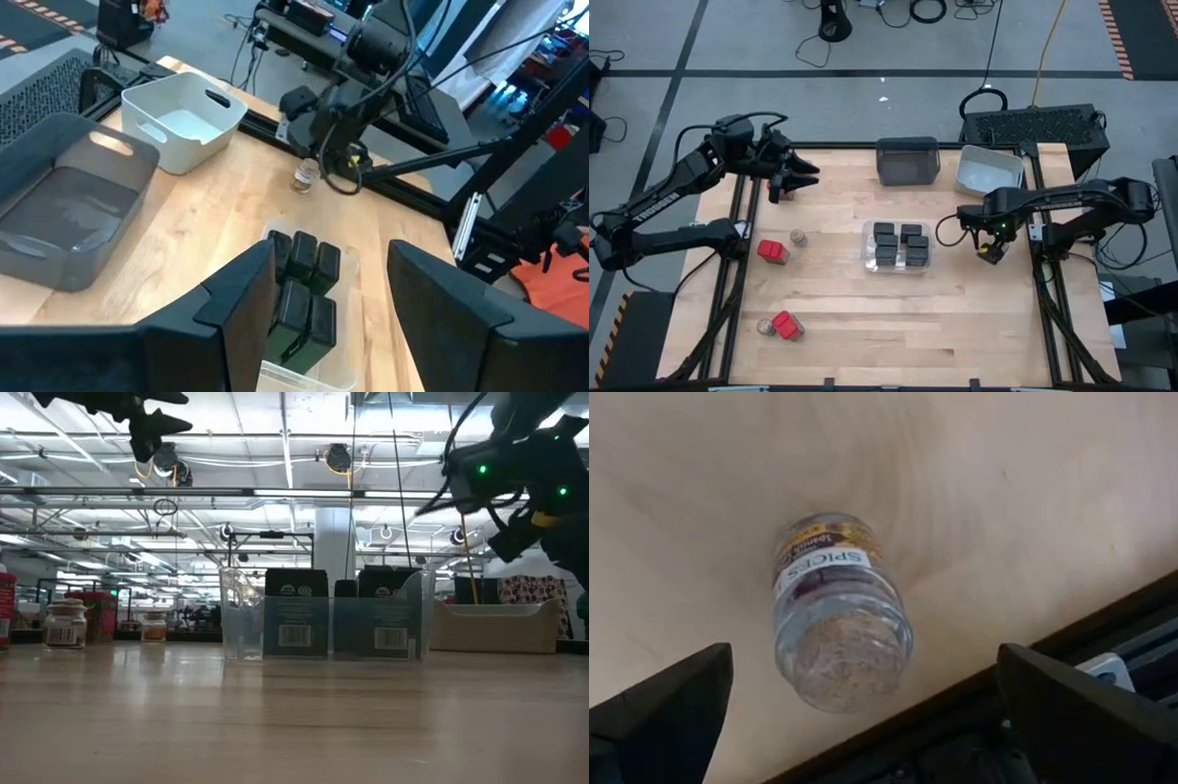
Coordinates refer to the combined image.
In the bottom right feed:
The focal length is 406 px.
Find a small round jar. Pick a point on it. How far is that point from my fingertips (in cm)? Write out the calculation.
Where the fingertips would meet: at (865, 656), depth: about 10.9 cm
Small round jar: at (838, 607), depth: about 10.2 cm
Forward = object depth - fingertip depth = 10.2 - 10.9 = -0.7 cm
Right of the fingertips: about -0.8 cm
Down from the fingertips: about -1.3 cm
Straight-line distance = sqrt(forward^2 + right^2 + down^2) = sqrt((-0.7)^2 + (-0.8)^2 + (-1.3)^2) = 1.7 cm
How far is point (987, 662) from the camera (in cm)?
19.0
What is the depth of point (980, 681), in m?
0.191
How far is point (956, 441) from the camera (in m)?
0.131
